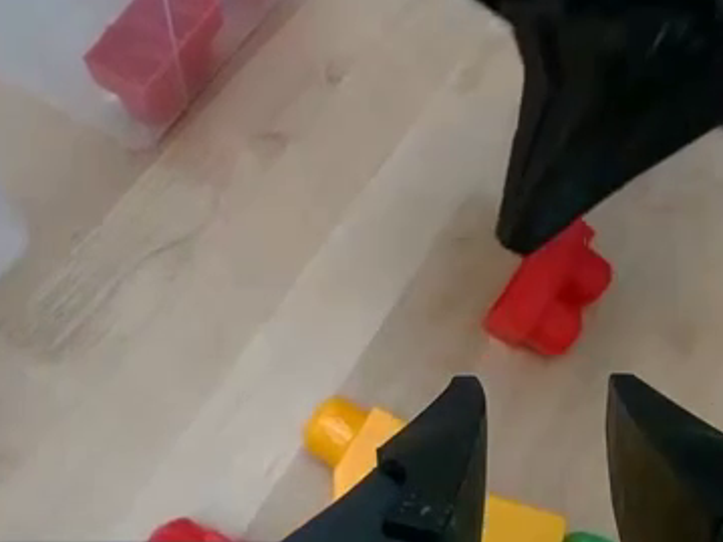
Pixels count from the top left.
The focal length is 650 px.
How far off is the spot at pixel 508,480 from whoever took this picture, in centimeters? 28.8
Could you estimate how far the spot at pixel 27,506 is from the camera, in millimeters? 283
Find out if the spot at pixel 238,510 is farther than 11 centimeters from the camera Yes
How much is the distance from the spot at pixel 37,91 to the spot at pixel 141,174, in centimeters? 7.1
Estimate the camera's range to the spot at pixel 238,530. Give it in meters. 0.280
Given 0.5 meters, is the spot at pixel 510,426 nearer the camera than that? Yes
